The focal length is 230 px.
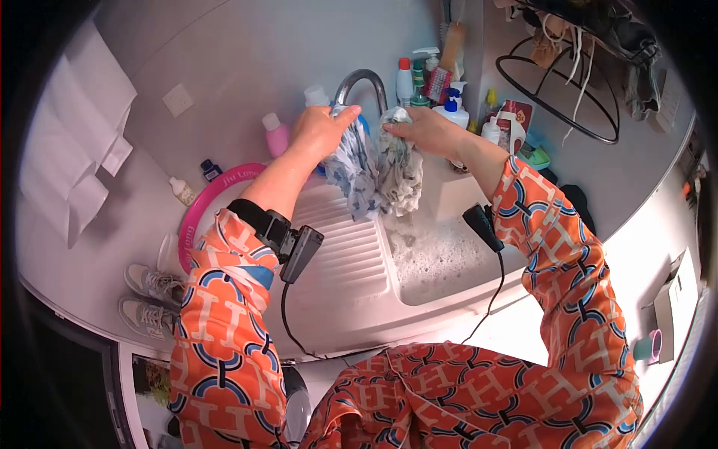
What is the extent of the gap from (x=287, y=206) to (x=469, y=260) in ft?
1.70

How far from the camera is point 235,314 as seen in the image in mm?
167

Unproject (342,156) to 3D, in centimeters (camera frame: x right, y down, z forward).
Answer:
(-3.2, -10.9, 32.6)

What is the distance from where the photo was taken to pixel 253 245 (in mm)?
191

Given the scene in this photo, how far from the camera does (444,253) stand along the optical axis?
601mm

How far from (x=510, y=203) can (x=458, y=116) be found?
0.37m

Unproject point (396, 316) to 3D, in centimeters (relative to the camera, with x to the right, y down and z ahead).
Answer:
(6.5, 17.5, 43.8)

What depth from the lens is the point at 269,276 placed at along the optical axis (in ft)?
0.71

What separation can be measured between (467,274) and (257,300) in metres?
0.53

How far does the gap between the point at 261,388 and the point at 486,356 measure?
0.25 m

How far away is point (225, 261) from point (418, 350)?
0.30 metres

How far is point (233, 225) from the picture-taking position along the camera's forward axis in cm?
18.4

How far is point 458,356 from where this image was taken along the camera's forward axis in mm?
260

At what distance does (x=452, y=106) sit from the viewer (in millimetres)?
449

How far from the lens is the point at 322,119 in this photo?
25.8 centimetres

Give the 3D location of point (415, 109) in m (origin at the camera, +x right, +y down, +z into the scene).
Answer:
(0.070, -0.163, 0.276)

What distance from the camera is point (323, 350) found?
0.42m
